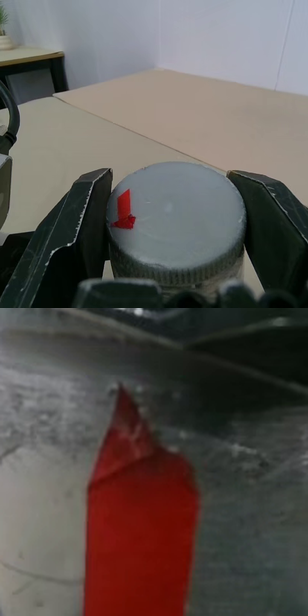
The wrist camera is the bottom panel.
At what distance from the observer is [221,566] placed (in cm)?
5.6

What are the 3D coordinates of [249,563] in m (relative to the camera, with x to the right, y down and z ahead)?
(0.009, 0.010, 0.057)

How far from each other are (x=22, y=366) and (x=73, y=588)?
0.072 ft

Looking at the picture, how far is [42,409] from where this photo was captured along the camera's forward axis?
0.057 metres

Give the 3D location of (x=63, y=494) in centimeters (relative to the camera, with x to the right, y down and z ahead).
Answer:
(-0.9, 0.3, 5.6)

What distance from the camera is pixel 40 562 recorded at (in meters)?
0.058

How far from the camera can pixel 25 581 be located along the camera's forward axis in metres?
0.060

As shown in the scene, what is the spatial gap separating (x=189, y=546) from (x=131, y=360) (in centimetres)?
1.8

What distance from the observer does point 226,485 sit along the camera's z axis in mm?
56

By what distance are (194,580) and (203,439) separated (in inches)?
0.51

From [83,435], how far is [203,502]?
0.041ft

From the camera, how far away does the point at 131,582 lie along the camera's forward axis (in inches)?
2.21

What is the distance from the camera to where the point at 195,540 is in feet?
0.183

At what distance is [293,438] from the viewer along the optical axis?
5.7 cm

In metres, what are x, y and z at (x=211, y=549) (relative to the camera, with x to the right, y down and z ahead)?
(0.005, 0.008, 0.056)

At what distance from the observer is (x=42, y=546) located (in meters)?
0.058
